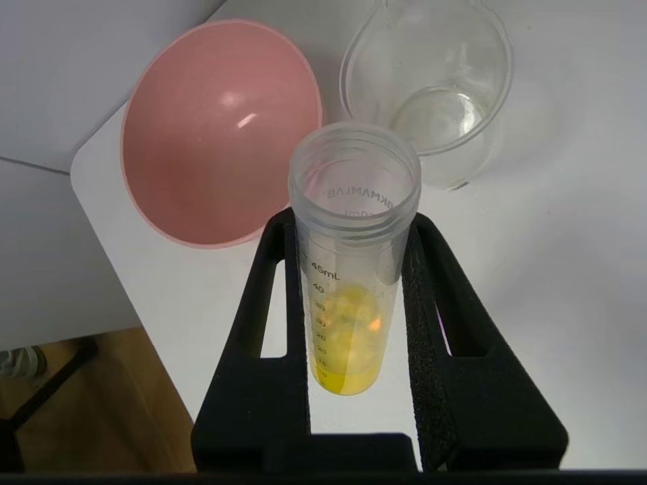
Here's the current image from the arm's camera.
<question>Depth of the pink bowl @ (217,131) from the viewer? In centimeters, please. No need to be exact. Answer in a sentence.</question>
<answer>The pink bowl @ (217,131) appears at a camera distance of 34 cm.</answer>
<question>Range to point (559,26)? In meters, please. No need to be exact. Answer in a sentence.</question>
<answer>From the lens, point (559,26) is about 0.29 m away.</answer>
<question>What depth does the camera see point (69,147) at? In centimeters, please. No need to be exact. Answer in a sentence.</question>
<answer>The camera sees point (69,147) at a depth of 40 cm.</answer>
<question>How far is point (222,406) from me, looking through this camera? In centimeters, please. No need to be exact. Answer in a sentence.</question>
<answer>Along the camera's viewing axis, point (222,406) is 7 cm out.</answer>
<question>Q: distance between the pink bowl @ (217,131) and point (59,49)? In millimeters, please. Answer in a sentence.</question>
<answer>The Euclidean distance from the pink bowl @ (217,131) to point (59,49) measures 128 mm.</answer>
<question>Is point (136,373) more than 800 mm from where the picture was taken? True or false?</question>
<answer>true</answer>
